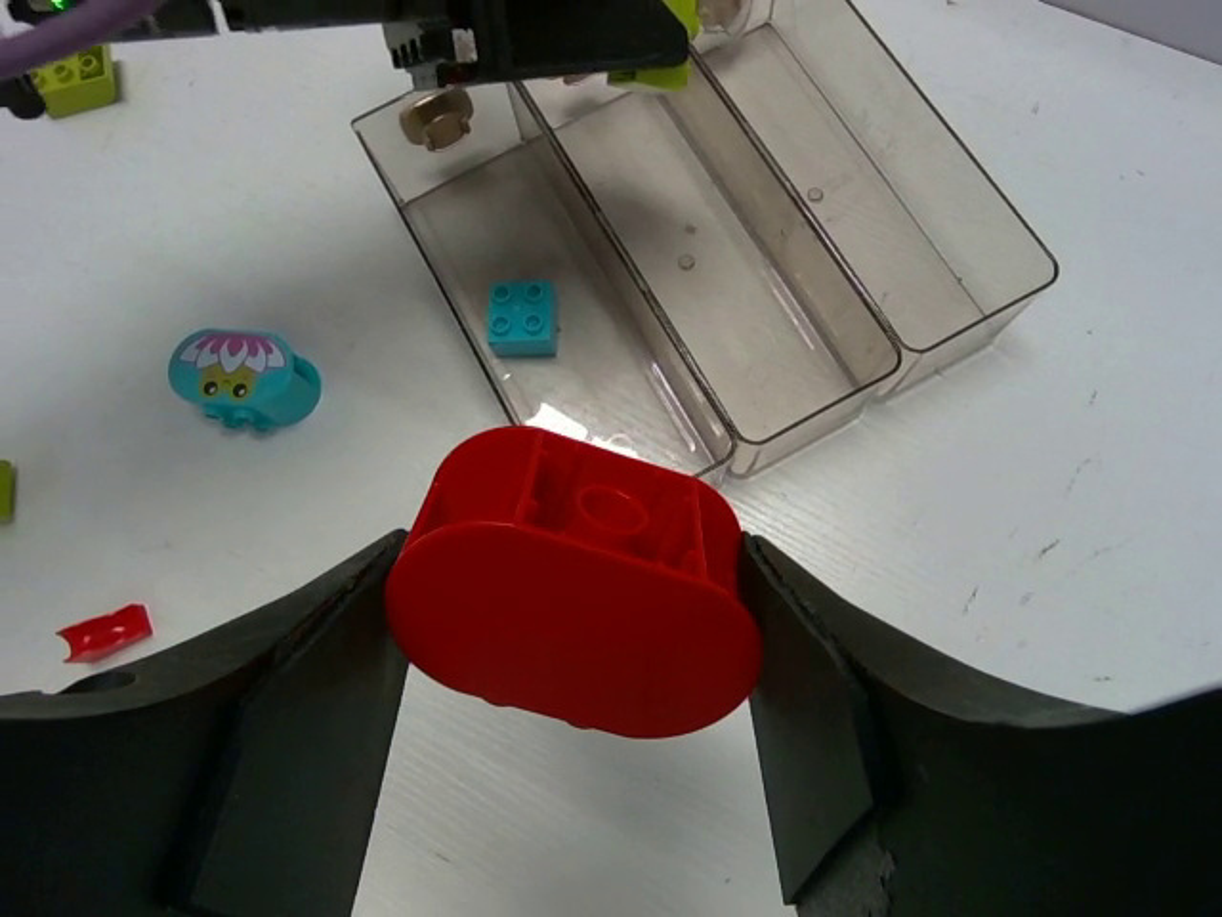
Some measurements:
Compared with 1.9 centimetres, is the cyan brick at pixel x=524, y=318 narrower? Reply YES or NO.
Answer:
NO
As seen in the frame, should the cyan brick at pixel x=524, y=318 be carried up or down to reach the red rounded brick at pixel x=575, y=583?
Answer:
down
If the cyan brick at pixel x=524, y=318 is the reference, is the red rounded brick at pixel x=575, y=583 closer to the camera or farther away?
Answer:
closer
